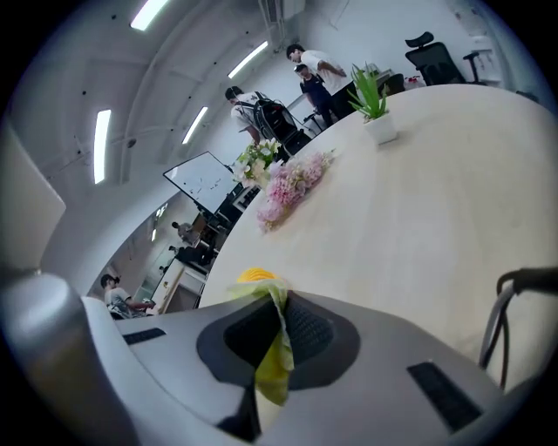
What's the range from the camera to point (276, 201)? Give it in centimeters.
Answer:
26.0 centimeters
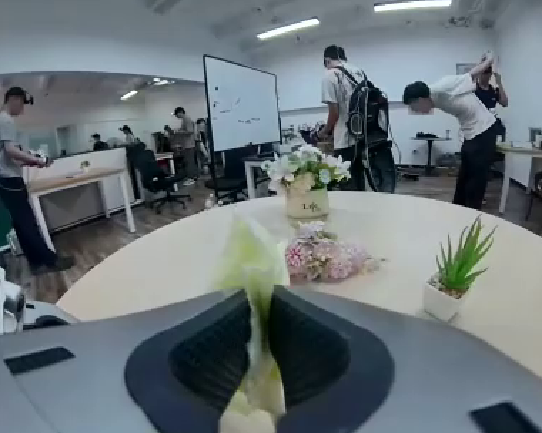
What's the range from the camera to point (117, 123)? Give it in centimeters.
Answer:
368.8 centimeters
